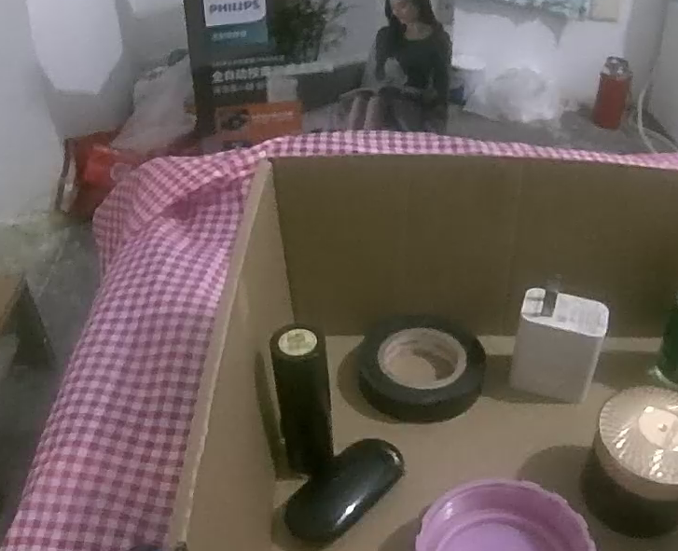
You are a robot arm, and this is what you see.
Prompt: the depth at the black tape roll at (422, 367)? Round it.
Response: ~35cm

Prompt: Report the depth value at the black oval case at (342, 491). Round it.
Response: ~29cm

Prompt: Where along the depth axis is the white charger at (559, 342), counting from the camera? Round it.
Response: ~32cm

Prompt: What distance is the gold-lidded jar at (657, 459) from the camera at? Round it.
Response: ~26cm

